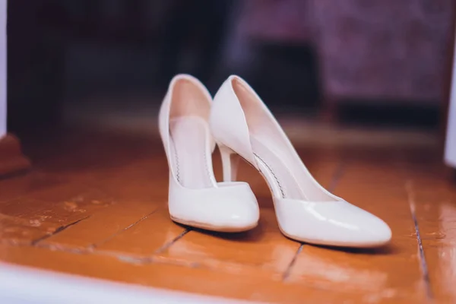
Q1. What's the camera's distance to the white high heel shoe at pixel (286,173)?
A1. 75.4 cm

